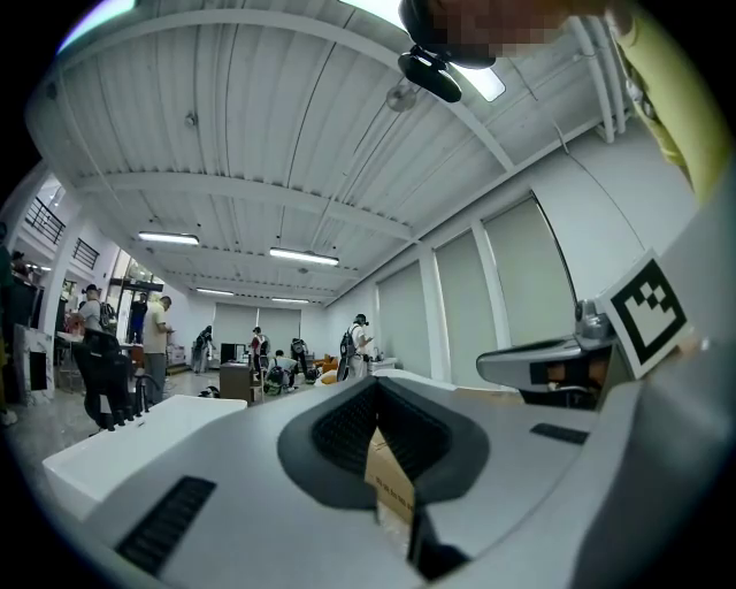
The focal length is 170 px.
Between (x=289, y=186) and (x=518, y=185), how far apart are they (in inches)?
106.33

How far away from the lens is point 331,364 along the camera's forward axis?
467.2cm

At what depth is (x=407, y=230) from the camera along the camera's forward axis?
2.670 metres

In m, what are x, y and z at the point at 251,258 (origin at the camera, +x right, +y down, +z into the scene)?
(-2.431, -0.717, 3.086)

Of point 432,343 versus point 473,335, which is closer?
point 473,335

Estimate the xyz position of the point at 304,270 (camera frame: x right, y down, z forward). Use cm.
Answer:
(-131.3, -44.5, 327.0)

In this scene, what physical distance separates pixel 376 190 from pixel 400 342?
2.580 m

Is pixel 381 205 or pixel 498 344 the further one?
pixel 381 205

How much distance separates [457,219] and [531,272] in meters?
1.229

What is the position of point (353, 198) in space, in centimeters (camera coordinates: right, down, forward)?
(-22.8, -125.0, 210.7)

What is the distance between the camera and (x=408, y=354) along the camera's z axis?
9.776ft

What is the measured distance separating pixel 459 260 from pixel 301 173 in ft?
7.663

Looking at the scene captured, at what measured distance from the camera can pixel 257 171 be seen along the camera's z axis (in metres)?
1.512

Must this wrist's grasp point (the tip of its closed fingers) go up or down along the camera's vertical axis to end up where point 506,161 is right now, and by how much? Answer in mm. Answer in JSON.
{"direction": "up", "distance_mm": 1407}

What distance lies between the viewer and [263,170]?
152.1cm

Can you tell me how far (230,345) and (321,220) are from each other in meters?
4.680

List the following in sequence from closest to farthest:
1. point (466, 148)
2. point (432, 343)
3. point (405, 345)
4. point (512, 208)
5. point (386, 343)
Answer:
point (466, 148) → point (512, 208) → point (432, 343) → point (405, 345) → point (386, 343)

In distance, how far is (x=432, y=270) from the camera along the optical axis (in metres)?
2.608

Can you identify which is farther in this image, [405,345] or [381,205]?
[405,345]

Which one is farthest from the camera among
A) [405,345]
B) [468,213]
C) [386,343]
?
[386,343]

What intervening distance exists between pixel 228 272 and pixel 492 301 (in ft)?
17.562

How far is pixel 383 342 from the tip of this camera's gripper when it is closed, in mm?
3701

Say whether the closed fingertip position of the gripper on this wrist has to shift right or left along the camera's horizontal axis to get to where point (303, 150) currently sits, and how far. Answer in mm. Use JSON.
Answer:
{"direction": "left", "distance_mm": 689}

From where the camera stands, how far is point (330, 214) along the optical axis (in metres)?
2.071

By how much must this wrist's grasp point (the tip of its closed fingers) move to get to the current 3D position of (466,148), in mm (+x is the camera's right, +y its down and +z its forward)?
(988, -1568, 1256)

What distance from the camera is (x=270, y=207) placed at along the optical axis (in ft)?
6.716

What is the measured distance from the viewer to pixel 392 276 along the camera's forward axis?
363.1 cm
